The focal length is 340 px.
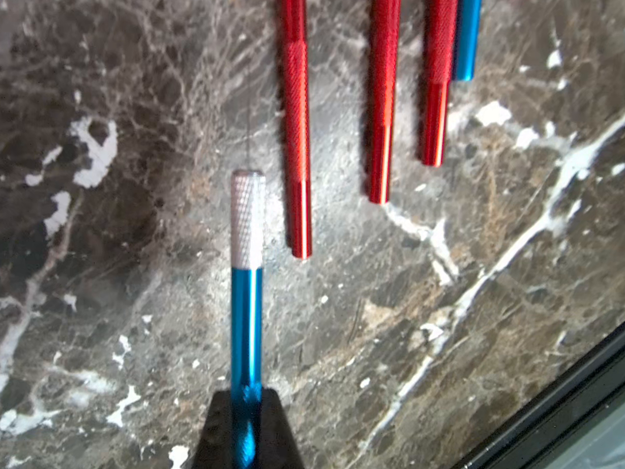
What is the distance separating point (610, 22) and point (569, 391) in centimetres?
19.2

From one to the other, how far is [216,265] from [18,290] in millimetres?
67

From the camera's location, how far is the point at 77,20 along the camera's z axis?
8.0 centimetres

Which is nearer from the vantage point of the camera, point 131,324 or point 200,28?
point 200,28

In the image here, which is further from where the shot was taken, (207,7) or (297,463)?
(207,7)

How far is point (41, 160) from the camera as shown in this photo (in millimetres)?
88

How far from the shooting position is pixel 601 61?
0.506 ft

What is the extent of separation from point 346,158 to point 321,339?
74 mm

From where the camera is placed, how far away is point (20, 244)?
94 mm

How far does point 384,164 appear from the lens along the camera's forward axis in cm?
12.6

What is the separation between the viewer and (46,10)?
0.076 m

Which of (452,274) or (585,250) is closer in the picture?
(452,274)

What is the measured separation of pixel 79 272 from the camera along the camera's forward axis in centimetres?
10.4

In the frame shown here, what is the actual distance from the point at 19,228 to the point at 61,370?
0.177 ft

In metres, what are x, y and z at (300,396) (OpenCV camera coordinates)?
(-0.007, 0.069, 0.163)

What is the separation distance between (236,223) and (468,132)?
0.346ft

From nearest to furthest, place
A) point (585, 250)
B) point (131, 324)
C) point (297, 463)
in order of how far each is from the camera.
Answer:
point (297, 463), point (131, 324), point (585, 250)

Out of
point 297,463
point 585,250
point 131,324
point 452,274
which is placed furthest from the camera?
point 585,250

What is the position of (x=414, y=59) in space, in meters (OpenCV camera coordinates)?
(0.033, -0.056, 0.123)

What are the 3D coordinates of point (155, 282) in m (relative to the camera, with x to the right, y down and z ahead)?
(-0.057, 0.016, 0.116)

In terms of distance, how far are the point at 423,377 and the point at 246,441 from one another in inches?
5.01

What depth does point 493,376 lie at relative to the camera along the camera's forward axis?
0.683ft

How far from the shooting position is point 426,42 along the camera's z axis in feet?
0.399
